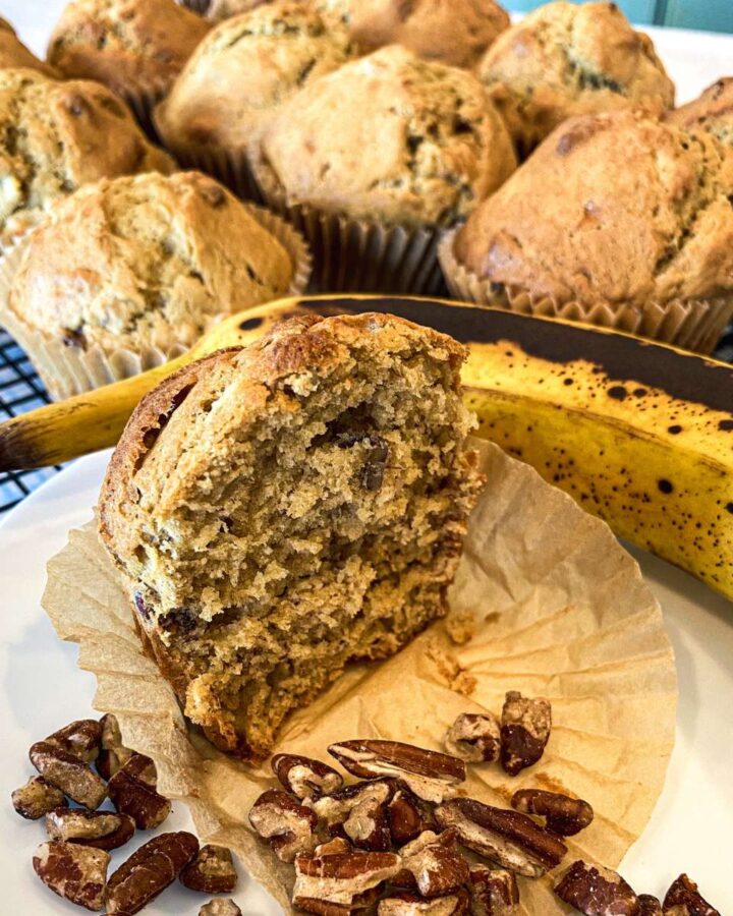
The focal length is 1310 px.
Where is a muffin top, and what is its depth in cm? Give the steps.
Pixel: (147, 264)
Endpoints: (14, 284), (279, 243)
Size in the image = √((279 − 14)² + (284 − 243)²) = 268 px
Real size ≈ 6.2 cm
Distance = focal length × real size / size in the image = 1310 × 6.2 / 268 = 30.3 cm
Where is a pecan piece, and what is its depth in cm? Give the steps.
Pixel: (402, 765)
Endpoints: (329, 747), (462, 781)
Size in the image = √((462 − 329)² + (781 − 747)²) = 137 px
Real size ≈ 2.3 cm
Distance = focal length × real size / size in the image = 1310 × 2.3 / 137 = 22.0 cm
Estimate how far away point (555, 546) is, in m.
0.251
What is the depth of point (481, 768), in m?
0.228
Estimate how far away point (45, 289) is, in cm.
30.0
